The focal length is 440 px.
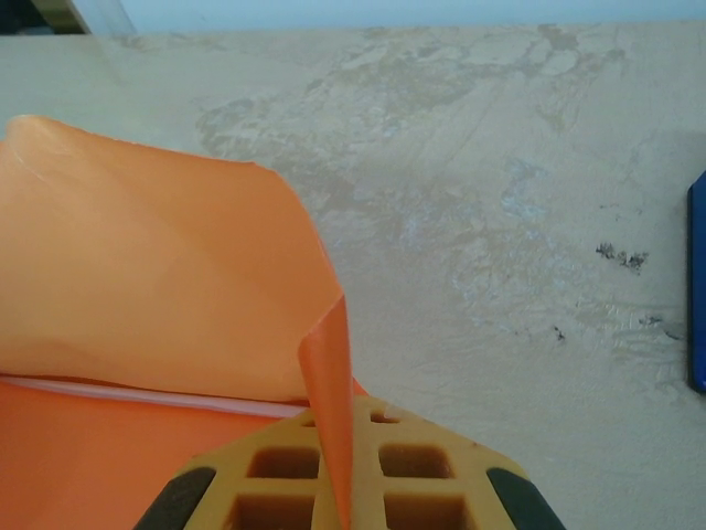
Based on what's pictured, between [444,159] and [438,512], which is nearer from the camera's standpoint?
[438,512]

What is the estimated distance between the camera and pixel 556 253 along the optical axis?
0.290 m

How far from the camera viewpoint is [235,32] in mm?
473

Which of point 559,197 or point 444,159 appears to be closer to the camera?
point 559,197

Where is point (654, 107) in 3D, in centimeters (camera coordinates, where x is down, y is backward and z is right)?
(-12.5, -34.9, 24.7)

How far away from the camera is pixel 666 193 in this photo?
0.305m

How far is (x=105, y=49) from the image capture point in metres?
0.483

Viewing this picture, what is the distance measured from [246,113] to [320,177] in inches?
4.39

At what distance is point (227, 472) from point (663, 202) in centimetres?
34.4

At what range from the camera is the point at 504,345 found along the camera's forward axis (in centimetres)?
26.1

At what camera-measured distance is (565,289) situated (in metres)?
0.275

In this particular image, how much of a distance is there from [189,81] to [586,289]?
403mm

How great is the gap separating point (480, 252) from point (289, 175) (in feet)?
0.531

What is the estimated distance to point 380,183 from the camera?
13.27 inches

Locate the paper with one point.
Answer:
(167, 276)

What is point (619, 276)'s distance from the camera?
27.6 cm

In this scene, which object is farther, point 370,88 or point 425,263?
point 370,88

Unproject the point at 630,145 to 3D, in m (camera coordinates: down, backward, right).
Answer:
(-0.090, -0.332, 0.216)
